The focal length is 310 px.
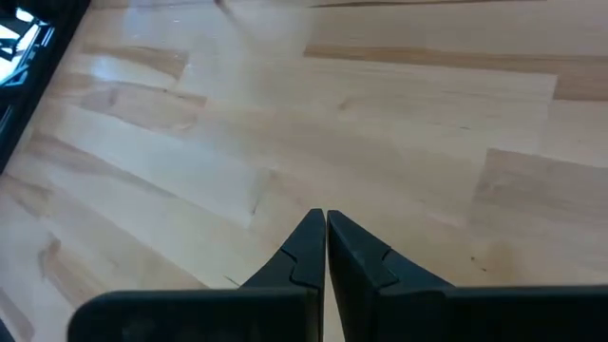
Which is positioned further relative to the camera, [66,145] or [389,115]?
[66,145]

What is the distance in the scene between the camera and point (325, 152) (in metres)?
0.198

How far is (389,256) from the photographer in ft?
0.236

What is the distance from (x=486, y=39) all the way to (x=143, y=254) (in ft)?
0.916

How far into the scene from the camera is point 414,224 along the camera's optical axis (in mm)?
161

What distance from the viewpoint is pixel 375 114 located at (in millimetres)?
189

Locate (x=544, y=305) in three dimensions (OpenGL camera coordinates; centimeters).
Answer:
(2.8, -1.5, -3.5)

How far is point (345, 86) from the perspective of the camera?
0.205 metres

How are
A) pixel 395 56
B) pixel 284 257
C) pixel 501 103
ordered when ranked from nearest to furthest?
pixel 284 257
pixel 501 103
pixel 395 56

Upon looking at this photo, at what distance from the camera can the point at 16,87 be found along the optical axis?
415 millimetres

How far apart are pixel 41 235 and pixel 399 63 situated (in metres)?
0.386

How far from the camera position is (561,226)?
0.133m

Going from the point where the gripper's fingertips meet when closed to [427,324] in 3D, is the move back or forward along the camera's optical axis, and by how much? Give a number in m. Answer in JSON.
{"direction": "back", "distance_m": 0.066}

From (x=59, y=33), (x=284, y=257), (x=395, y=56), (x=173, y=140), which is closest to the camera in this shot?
(x=284, y=257)

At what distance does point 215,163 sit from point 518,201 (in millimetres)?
195

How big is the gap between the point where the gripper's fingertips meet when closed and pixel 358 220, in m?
0.069

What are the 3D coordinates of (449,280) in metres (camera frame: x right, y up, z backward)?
(0.070, -0.052, -0.147)

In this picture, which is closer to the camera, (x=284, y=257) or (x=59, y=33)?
(x=284, y=257)

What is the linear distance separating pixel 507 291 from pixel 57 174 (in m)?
0.433

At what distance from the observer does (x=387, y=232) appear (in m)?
0.166

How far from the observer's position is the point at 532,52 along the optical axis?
0.520 feet

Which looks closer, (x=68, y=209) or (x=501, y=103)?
(x=501, y=103)

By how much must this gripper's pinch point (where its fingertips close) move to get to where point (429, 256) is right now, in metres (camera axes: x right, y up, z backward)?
(0.052, -0.023, -0.044)

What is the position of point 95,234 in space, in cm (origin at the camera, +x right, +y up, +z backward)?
(-19.1, -5.7, -28.2)

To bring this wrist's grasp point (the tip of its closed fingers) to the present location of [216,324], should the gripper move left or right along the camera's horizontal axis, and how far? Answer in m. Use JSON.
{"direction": "left", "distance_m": 0.020}

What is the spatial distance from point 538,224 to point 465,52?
10.0 centimetres

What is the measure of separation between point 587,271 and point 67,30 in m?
0.599
